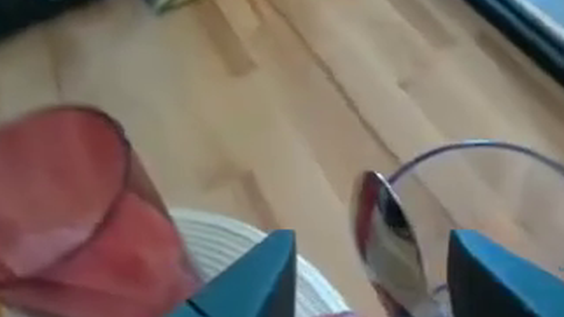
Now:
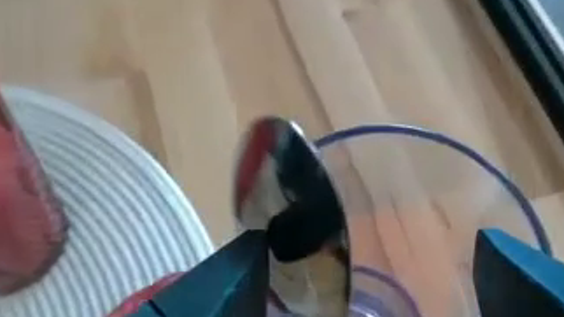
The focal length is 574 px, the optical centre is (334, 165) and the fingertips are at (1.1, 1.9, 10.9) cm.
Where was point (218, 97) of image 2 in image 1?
[314, 178]
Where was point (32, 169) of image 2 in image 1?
[190, 257]
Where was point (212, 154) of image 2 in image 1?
[320, 224]
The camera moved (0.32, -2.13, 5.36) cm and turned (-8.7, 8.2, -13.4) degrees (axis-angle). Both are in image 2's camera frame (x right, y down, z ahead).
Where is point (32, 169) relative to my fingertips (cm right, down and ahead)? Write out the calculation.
Match in image 1: (190, 257)
Lens distortion: small
With the camera's turn undone = (190, 257) rotated by (8.7, -8.2, 13.4) degrees = (93, 125)
Disparity in x = 93 - 32 = 61 px
Pixels from centre = 93 - 334 = -241 px
Depth = (focal length * move right - pixels from centre * move ahead) / disparity = (574 * 0.32 - (-241) * 5.36) / 61 = (183.68 - (-1291.76)) / 61 = 1475.44 / 61 = 24.2 cm
Right of the camera = (x - centre x) * depth / focal length = (32 - 334) * 24.2 / 574 = -12.7 cm
Down from the camera = (y - centre y) * depth / focal length = (169 - 165) * 24.2 / 574 = 0.2 cm
Offset = (right, down, depth) - fingertips = (-12.7, 0.2, 24.2) - (1.1, 1.9, 10.9) = (-13.8, -1.7, 13.3) cm
Between the fingers? no
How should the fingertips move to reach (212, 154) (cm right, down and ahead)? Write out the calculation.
Match in image 1: (320, 224)
Lens distortion: small
With the camera's turn undone = (320, 224) rotated by (8.7, -8.2, 13.4) degrees = (234, 123)
Disparity in y = 123 - 154 = -31 px
Pixels from centre = 123 - 165 = -42 px
Depth = (focal length * move down - pixels from centre * move ahead) / disparity = (574 * (-2.13) - (-42) * 5.36) / (-31) = (-1222.62 - (-225.12)) / (-31) = -997.5 / (-31) = 32.2 cm
Right of the camera = (x - centre x) * depth / focal length = (212 - 334) * 32.2 / 574 = -6.8 cm
Down from the camera = (y - centre y) * depth / focal length = (154 - 165) * 32.2 / 574 = -0.6 cm
Offset = (right, down, depth) - fingertips = (-6.8, -0.6, 32.2) - (1.1, 1.9, 10.9) = (-7.9, -2.5, 21.3) cm
Between the fingers? no
